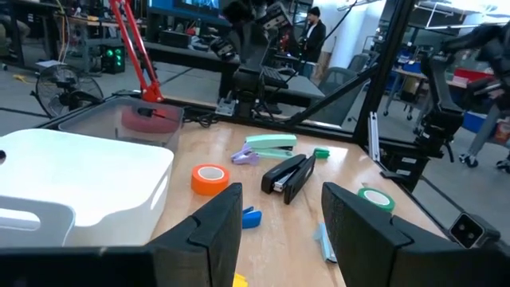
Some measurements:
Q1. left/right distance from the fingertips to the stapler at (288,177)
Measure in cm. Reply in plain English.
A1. For the fingers to line up with the stapler at (288,177), the hand should shift 4.6 cm to the right.

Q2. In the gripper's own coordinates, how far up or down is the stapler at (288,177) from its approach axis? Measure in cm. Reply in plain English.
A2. The up/down move of the end effector in its own frame that lines it up with the stapler at (288,177) is 15.4 cm down.

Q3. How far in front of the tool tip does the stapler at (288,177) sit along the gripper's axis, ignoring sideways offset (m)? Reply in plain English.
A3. To be level with the stapler at (288,177), the gripper must still advance 0.319 m.

